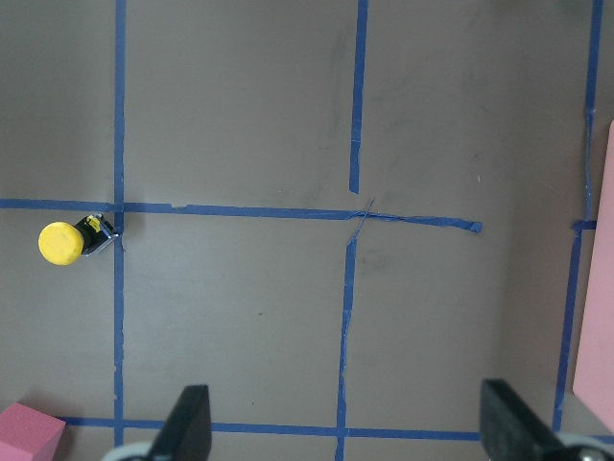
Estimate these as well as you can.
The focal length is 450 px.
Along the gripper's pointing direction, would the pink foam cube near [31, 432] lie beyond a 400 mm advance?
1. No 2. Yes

1

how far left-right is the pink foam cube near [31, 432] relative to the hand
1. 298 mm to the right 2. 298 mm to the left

2

